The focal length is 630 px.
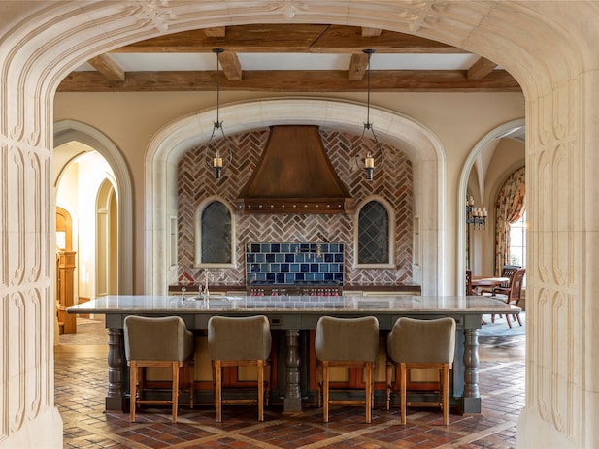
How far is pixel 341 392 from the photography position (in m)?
5.35

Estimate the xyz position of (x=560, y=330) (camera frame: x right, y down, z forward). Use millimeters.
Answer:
(1100, 446, 2646)

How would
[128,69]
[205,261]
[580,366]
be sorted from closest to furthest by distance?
[580,366] → [128,69] → [205,261]

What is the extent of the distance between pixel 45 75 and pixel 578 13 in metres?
2.24

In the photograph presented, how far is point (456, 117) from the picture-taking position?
7733mm

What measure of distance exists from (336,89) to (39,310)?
17.7 ft

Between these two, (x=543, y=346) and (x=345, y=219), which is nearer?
(x=543, y=346)

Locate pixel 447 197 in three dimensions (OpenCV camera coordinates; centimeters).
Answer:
(182, -33, 772)

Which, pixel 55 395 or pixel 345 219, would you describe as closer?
pixel 55 395

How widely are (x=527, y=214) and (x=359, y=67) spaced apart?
4244mm

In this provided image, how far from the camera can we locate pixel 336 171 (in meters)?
8.68

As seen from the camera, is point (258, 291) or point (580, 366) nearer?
point (580, 366)

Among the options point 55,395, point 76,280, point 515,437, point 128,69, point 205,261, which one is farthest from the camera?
point 76,280

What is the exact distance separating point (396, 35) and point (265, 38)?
121cm

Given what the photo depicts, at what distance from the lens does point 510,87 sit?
293 inches

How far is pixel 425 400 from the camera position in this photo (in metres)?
5.30

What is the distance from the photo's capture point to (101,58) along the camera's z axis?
21.0 ft

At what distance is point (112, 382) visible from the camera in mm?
5227

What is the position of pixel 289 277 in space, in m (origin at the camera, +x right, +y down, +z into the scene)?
(-0.14, 0.75, 8.78)

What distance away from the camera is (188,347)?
16.3ft

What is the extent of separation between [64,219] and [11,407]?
998 centimetres

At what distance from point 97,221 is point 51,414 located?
31.5ft

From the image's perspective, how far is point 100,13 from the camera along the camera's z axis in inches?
102
